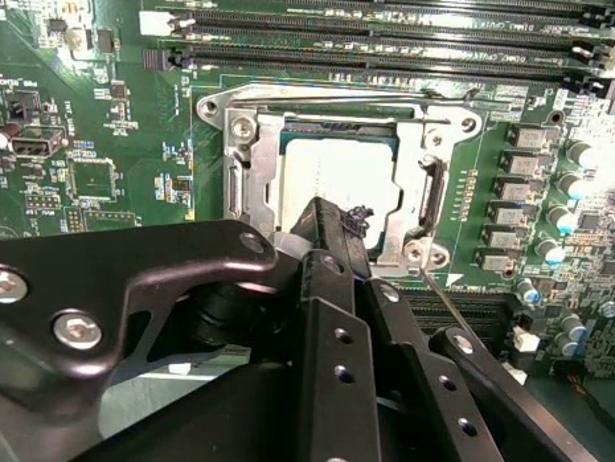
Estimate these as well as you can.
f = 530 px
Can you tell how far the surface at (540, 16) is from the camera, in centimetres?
18 cm
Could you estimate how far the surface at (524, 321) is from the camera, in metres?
0.22 m
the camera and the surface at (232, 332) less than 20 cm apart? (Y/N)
Y
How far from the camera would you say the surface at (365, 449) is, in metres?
0.07 m
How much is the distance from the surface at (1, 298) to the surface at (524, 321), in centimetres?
20 cm
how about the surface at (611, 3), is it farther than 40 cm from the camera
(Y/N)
N
